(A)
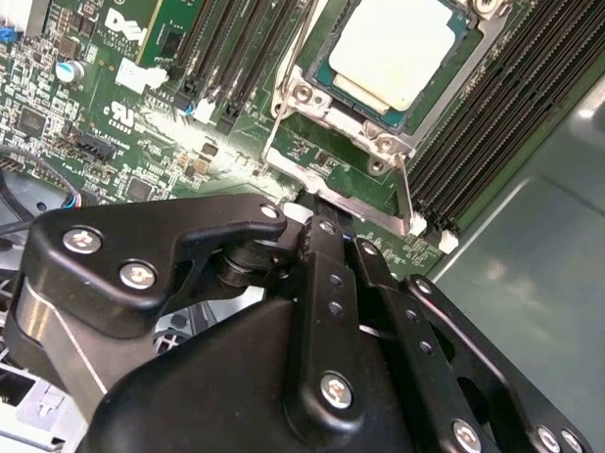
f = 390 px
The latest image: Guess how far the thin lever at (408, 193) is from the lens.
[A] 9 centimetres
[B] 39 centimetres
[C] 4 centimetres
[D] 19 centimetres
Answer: D
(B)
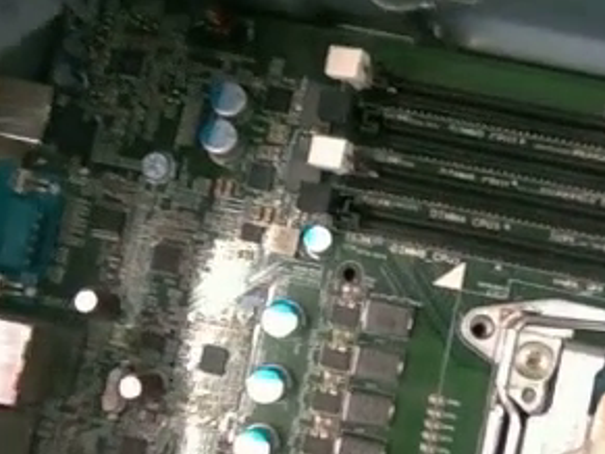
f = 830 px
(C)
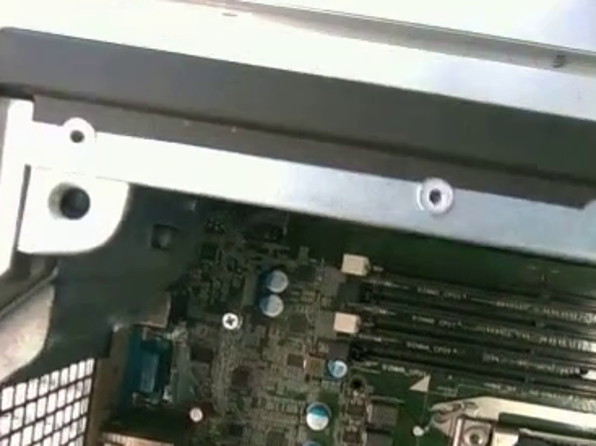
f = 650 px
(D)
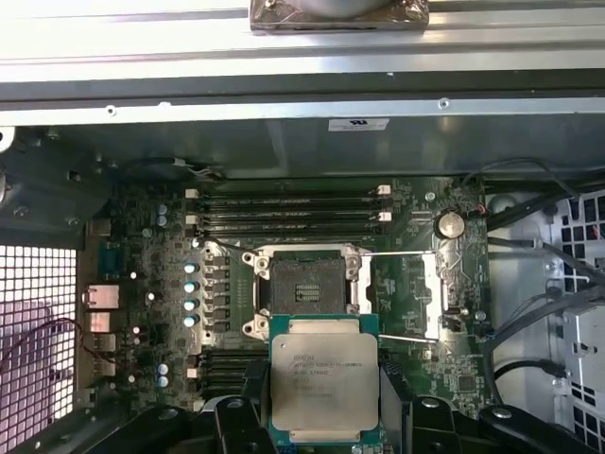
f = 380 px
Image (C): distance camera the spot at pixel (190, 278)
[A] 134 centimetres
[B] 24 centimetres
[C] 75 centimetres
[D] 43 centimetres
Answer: B
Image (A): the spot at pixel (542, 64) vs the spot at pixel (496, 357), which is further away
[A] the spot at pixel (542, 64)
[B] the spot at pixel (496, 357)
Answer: A
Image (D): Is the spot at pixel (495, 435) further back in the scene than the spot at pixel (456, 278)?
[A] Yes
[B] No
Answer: B
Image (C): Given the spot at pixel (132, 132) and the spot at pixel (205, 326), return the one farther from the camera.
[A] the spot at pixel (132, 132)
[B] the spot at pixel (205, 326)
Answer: B
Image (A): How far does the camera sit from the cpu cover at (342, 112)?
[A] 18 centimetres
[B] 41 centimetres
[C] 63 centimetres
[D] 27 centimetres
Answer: A
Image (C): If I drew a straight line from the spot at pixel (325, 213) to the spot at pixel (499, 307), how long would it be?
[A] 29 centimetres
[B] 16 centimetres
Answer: B
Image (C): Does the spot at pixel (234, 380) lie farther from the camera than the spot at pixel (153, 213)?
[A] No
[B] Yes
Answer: B
